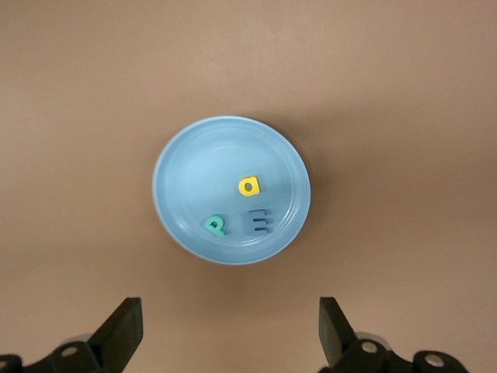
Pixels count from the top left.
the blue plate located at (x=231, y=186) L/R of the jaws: left
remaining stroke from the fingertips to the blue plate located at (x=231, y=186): 238 millimetres
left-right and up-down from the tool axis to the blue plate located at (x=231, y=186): 15 millimetres left, then 46 millimetres up
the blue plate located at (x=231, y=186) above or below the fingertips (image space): above
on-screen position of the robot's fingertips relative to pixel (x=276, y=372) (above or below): above
